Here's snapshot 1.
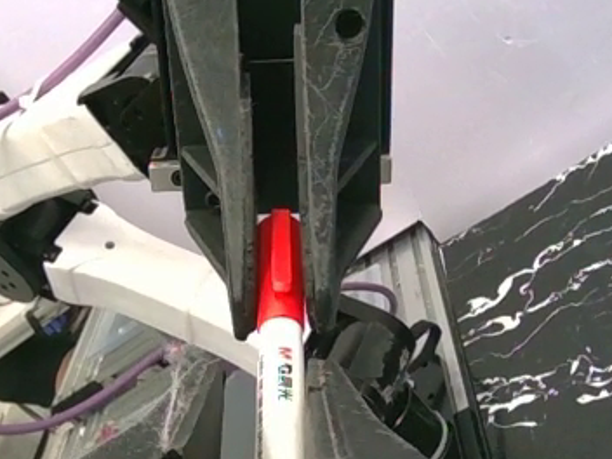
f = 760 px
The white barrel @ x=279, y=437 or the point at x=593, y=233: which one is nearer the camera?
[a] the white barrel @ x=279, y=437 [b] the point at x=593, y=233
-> a
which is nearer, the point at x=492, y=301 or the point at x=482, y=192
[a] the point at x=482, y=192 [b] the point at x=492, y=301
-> b
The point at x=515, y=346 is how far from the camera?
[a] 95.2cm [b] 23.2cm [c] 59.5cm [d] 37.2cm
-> c
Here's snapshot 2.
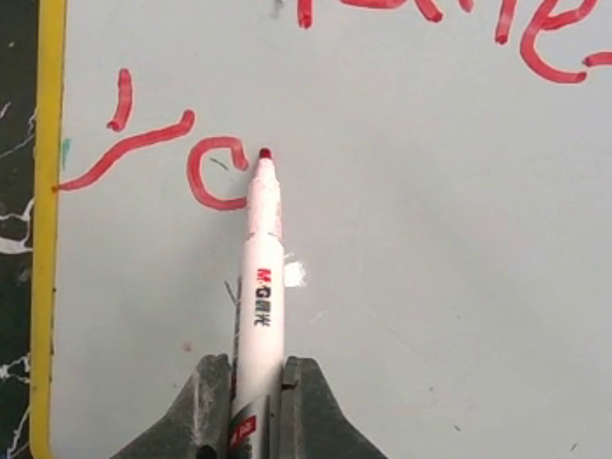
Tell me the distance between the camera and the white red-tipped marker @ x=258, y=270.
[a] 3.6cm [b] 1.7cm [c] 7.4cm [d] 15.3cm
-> d
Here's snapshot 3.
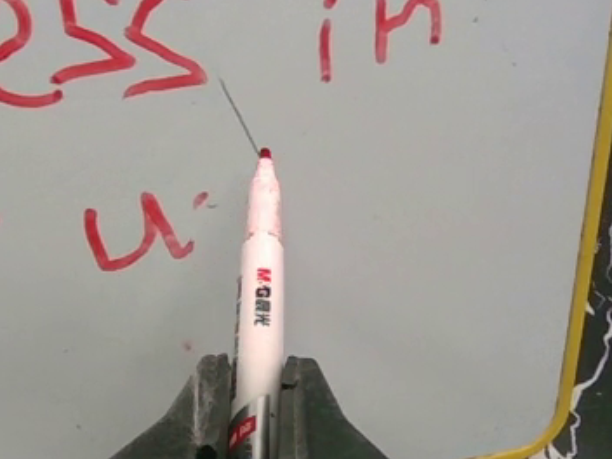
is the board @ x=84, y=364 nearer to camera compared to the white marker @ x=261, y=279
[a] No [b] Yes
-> a
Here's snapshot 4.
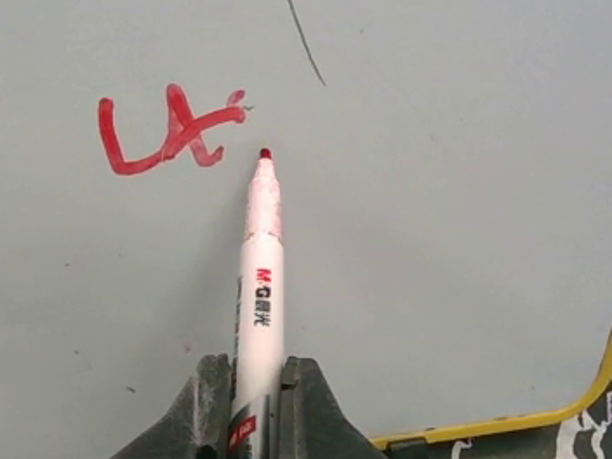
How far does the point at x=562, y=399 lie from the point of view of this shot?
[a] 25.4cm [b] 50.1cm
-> a
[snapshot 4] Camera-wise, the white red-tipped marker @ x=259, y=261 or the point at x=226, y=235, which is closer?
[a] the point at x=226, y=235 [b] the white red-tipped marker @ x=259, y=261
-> b
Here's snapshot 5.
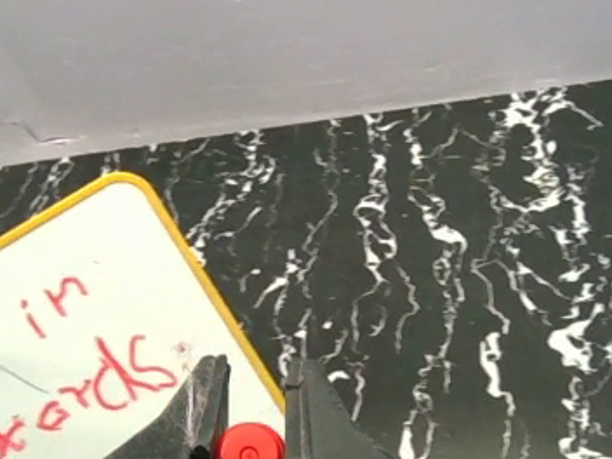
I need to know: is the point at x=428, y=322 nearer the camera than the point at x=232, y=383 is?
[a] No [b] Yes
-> a
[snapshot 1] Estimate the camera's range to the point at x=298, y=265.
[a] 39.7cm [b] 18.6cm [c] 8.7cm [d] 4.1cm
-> b
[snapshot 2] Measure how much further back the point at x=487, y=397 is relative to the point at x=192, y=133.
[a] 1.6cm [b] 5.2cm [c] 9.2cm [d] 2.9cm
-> b
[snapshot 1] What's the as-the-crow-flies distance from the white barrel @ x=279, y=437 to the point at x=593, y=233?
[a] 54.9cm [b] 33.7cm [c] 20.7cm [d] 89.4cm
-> a
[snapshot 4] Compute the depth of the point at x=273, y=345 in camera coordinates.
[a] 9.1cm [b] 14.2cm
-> b
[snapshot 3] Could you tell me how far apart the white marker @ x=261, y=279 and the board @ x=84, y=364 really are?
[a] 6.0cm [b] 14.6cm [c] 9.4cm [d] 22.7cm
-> c
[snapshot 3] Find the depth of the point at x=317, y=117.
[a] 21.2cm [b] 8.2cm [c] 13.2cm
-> a
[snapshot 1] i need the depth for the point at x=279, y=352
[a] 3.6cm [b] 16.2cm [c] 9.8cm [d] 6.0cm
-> b
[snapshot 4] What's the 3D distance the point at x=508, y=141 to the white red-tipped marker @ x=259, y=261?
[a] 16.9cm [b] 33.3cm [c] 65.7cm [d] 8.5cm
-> d
